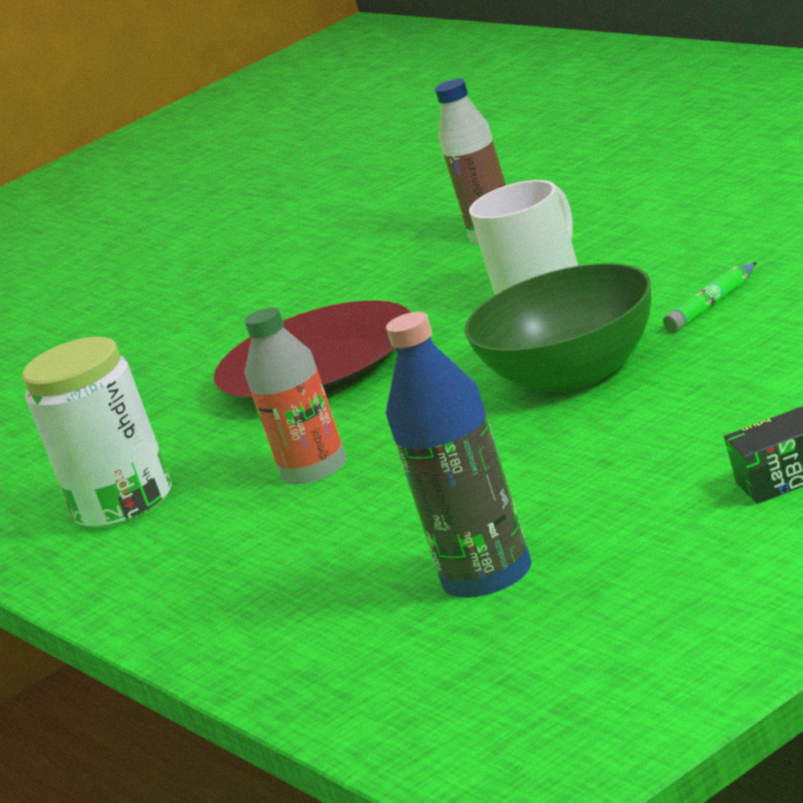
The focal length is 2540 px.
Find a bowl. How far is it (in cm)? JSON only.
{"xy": [560, 319], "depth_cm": 219.4}
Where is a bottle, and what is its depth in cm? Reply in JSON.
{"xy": [452, 466], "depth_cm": 179.4}
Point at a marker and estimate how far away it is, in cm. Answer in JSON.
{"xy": [707, 297], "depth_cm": 217.5}
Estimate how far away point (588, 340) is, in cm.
205.2
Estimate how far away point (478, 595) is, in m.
1.836
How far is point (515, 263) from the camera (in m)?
2.274
